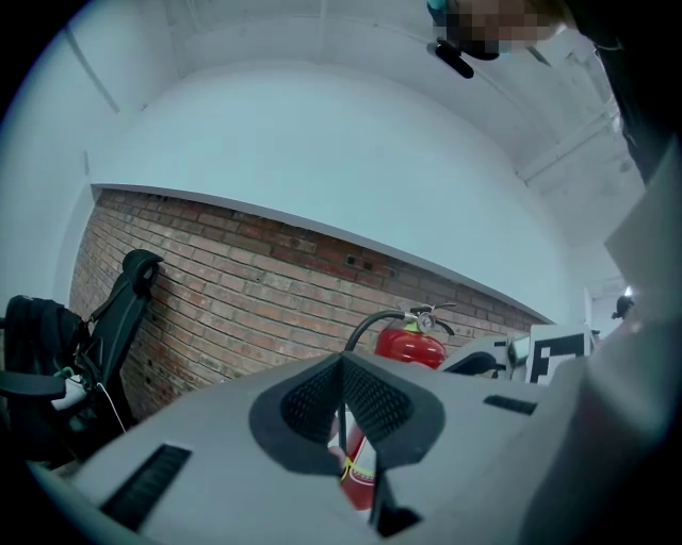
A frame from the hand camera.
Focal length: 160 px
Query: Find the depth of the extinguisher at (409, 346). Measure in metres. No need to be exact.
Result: Around 0.23 metres.
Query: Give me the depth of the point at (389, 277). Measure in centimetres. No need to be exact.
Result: Roughly 69 centimetres.
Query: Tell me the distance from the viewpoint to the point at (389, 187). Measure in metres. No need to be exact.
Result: Approximately 0.60 metres.
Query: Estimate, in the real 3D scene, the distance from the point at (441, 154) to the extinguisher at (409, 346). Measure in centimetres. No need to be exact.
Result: It's about 106 centimetres.
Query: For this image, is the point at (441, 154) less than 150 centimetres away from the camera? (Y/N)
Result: Y
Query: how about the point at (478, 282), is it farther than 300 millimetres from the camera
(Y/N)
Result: Y
